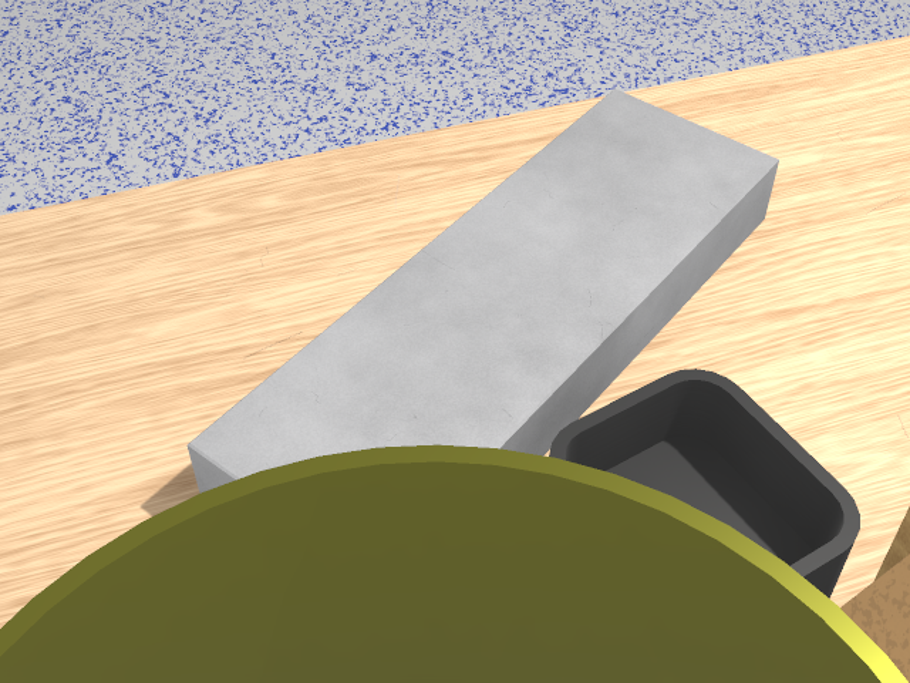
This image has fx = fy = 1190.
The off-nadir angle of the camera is 43 degrees.
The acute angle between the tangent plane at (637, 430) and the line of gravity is 0 degrees.
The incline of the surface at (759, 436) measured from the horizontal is 89 degrees.
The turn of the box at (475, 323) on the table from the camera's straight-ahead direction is 39 degrees.
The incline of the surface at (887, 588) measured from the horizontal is 64 degrees.
